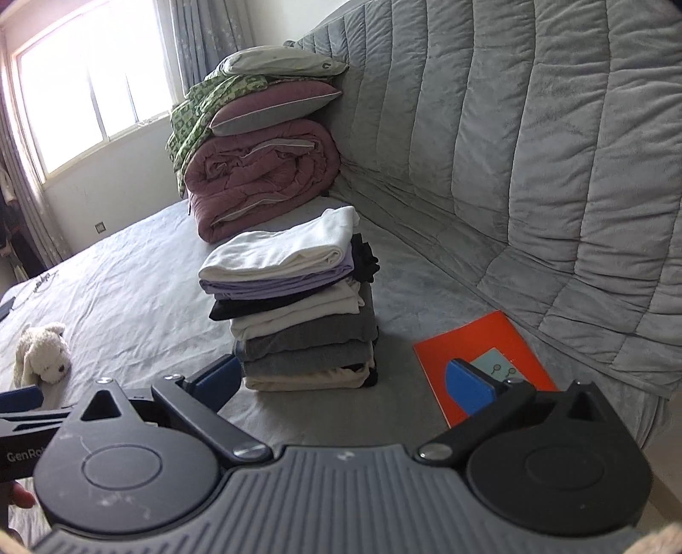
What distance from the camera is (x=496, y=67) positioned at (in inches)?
16.13

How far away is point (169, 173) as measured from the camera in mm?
2097

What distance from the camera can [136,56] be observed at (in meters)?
1.616

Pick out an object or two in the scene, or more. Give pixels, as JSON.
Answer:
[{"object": "black garment", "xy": [367, 260]}, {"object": "orange book", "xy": [482, 362]}]

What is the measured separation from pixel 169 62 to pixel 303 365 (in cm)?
250.4

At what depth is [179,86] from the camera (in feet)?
5.984

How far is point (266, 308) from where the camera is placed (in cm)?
33.9

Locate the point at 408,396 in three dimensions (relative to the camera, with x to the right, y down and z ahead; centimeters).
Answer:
(8.4, 14.6, 38.2)

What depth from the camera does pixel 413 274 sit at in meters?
0.567

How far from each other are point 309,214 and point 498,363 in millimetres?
671

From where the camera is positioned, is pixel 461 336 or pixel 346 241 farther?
pixel 461 336

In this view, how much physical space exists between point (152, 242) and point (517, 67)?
1191mm

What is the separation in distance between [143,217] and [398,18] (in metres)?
2.343

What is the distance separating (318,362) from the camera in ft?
1.269

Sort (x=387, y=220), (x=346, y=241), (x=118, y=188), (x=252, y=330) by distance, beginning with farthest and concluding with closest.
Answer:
(x=118, y=188), (x=387, y=220), (x=252, y=330), (x=346, y=241)

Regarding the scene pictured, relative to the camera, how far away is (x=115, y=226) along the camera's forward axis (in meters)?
2.055

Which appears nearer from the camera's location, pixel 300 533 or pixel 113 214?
pixel 300 533

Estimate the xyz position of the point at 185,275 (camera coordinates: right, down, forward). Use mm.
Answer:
(-410, -19, 759)
